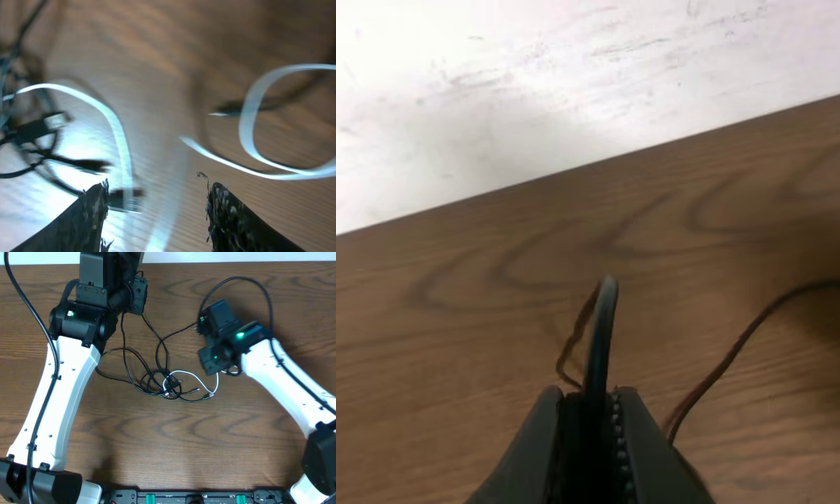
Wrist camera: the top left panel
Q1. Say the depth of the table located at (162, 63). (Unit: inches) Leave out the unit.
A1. 7.8

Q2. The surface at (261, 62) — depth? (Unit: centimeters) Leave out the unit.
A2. 20.2

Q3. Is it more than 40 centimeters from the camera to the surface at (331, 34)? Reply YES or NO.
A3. NO

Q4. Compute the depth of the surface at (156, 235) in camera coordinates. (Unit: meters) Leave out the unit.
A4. 0.224

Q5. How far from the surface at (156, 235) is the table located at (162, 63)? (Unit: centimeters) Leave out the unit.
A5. 16.5

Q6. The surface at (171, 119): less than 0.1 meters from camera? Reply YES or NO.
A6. NO

